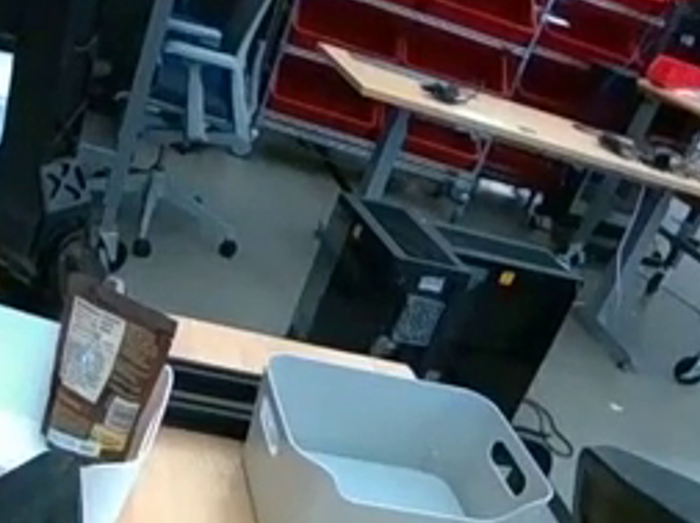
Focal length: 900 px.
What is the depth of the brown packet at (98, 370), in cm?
55.8
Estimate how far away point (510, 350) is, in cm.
261.1
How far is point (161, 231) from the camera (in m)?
3.434
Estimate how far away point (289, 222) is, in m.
3.986
